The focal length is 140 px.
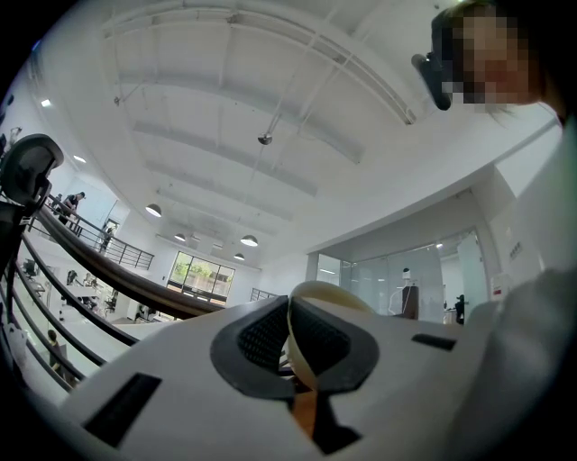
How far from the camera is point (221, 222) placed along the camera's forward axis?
5829 millimetres

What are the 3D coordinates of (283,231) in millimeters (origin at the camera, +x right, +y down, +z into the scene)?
(-130, 72, 5391)

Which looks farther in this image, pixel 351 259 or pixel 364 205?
pixel 351 259

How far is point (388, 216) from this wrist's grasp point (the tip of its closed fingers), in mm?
2028

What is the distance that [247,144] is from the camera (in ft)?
9.012

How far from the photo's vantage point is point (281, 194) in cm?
405.3

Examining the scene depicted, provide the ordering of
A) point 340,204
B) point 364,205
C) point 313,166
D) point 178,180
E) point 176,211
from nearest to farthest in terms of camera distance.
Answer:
point 364,205 → point 340,204 → point 313,166 → point 178,180 → point 176,211

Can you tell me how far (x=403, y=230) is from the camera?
2.504 m

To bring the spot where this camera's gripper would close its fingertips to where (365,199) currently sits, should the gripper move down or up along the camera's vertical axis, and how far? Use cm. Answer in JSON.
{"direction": "up", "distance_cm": 56.4}

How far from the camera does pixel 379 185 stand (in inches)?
72.41

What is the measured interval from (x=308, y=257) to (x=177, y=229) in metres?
6.634

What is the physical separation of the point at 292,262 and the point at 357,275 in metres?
2.163

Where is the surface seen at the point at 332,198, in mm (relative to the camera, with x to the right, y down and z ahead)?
(1044, -728, 2990)

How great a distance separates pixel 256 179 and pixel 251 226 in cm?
244.4

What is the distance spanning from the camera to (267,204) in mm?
4652

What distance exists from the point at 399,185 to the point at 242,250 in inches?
266.38

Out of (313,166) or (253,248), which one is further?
(253,248)

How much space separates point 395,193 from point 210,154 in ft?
13.260

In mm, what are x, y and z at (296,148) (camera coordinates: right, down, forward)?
(201, -1761, 2646)

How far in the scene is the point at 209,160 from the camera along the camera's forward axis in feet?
10.505

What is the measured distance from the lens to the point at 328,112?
5.990 feet

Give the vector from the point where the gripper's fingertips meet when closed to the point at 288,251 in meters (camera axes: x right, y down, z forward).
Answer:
(0.061, 0.643, 4.203)

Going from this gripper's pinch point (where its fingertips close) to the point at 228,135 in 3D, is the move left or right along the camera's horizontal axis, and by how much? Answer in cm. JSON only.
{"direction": "left", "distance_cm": 132.3}

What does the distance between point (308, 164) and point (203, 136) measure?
8.736 feet

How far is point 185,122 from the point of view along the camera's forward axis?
2.222m

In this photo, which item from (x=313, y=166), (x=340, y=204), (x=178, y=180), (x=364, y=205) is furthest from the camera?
(x=178, y=180)

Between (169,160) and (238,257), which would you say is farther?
(238,257)
